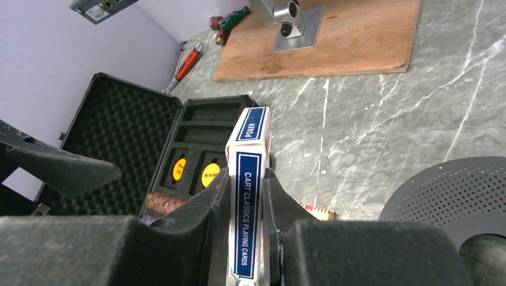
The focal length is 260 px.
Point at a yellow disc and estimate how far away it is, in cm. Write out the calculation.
Location: (207, 171)
Endpoints: (202, 182), (216, 164)
Size in pixels = sqrt((216 - 202)^2 + (182 - 164)^2) = 23 px
True size ≈ 4.6 cm
Depth = focal length * true size / size in pixels = 260 * 4.6 / 23 = 52.0 cm
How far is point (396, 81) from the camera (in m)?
0.399
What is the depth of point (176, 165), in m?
0.576
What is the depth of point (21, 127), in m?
0.555
